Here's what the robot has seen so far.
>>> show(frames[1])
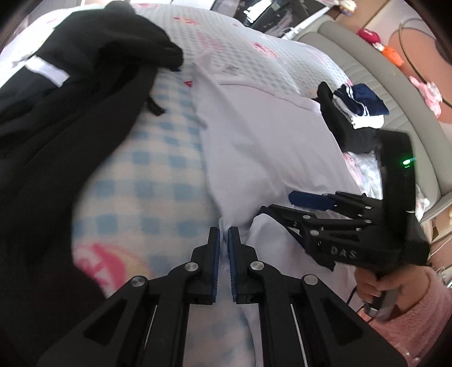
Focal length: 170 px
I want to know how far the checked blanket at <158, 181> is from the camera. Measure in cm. About 12.5 centimeters.
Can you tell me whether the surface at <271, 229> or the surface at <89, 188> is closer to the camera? That would be the surface at <89, 188>.
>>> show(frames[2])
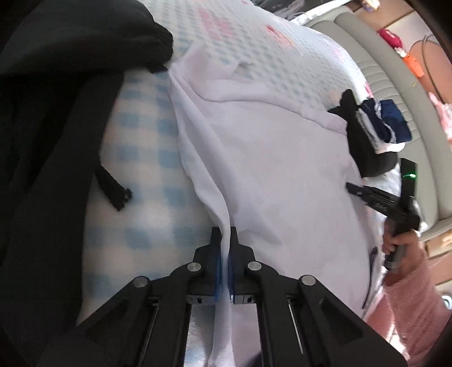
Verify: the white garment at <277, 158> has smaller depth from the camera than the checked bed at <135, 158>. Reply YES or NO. NO
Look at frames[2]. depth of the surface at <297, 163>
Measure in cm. The surface at <297, 163> sits about 16.1 centimeters away.
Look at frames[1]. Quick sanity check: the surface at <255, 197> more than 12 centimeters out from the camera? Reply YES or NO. YES
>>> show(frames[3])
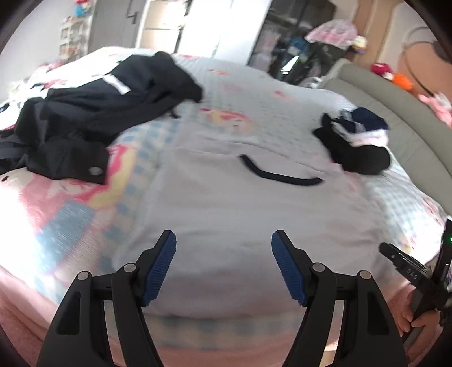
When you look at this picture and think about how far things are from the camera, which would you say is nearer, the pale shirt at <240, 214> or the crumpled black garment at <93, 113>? I'd say the pale shirt.
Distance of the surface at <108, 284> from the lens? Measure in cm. About 6.0 centimeters.
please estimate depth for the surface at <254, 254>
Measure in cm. Depth: 15.2 centimeters.
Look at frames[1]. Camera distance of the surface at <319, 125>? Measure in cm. Looks like 32.0 centimeters.
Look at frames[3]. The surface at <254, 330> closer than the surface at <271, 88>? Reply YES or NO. YES
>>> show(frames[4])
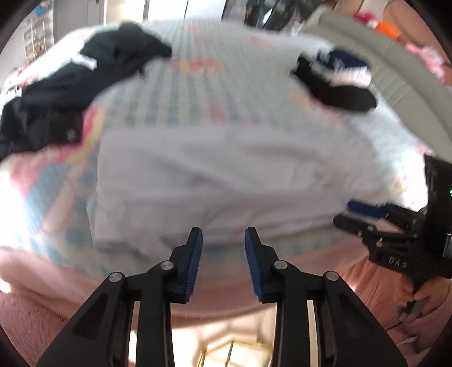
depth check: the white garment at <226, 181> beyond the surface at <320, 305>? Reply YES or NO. YES
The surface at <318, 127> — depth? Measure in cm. It's roughly 29.7 centimeters from the lens.
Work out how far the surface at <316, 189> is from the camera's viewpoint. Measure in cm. Maybe 17.9 centimeters.
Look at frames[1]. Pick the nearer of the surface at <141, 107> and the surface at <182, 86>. The surface at <141, 107> is nearer.
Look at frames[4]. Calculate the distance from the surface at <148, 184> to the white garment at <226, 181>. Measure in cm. Estimated: 6.4 centimeters.
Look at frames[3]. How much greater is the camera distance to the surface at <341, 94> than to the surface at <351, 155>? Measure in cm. Approximately 53.9 centimeters.
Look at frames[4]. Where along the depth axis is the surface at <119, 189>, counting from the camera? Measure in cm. That's 11.8 centimeters.
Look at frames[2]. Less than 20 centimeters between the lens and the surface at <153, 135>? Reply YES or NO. YES
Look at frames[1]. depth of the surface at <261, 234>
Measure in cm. 12.9 centimeters.
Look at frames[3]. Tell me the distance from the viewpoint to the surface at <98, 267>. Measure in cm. Roughly 9.3 centimeters from the viewpoint.
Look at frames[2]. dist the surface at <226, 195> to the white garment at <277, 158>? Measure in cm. Roughly 6.9 centimeters in a straight line.
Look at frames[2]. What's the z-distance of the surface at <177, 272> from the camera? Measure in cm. 6.8 centimeters, roughly.
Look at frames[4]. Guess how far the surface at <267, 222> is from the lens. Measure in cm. It's about 15.1 centimeters away.
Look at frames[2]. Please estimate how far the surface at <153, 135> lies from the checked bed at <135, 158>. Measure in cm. About 1.8 centimeters.
